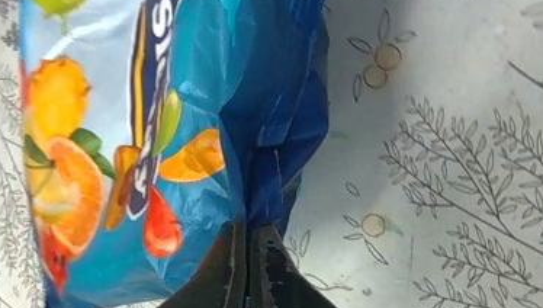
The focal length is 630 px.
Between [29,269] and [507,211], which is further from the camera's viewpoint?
[29,269]

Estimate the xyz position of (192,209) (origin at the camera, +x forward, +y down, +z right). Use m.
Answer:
(0.154, 0.014, -0.020)

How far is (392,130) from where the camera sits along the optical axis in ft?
0.713

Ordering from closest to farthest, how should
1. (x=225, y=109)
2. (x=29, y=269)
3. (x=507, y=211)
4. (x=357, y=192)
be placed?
(x=225, y=109), (x=507, y=211), (x=357, y=192), (x=29, y=269)

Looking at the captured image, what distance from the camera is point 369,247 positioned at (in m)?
0.219

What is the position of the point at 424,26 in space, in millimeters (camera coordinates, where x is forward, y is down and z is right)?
(214, -43, 52)

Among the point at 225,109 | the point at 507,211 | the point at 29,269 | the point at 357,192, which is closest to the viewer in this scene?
the point at 225,109

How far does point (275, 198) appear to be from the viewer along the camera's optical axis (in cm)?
14.7

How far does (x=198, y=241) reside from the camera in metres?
0.154

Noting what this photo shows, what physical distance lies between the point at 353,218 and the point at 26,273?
177mm

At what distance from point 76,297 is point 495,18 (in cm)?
16.7

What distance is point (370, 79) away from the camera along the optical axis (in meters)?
0.223

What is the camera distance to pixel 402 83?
0.217 meters

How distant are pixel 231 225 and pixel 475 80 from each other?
0.353ft

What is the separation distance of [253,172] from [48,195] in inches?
4.29

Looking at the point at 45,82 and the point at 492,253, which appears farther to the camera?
the point at 45,82

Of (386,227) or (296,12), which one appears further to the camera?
(386,227)

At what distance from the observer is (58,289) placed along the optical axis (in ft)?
0.728

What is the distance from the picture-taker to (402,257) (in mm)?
213

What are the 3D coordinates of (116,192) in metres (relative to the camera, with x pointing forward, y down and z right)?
(0.199, 0.012, -0.050)

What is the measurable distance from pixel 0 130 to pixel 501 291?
0.256 meters

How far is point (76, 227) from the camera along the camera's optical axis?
8.45 inches

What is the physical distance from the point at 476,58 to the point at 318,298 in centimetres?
13.4
